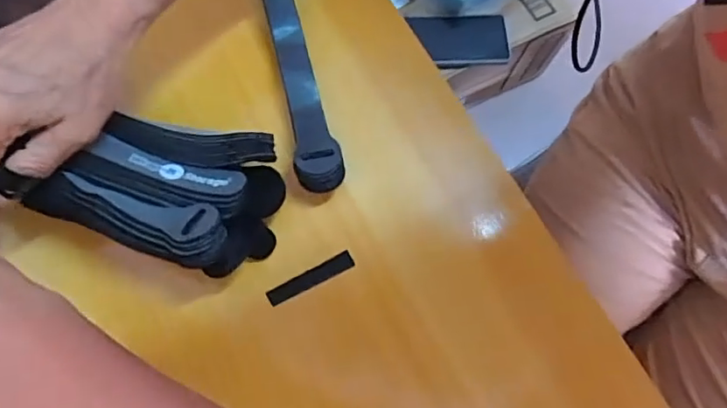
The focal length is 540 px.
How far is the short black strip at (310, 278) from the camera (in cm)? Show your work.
Edge pixels: (268, 301), (352, 257)
Real span ≈ 5.6 cm
Span in the image = √((352 − 268)² + (301 − 257)²) = 95 px
Distance from the camera = focal length × real span ÷ span in the image = 540 × 5.6 ÷ 95 = 31.8 cm
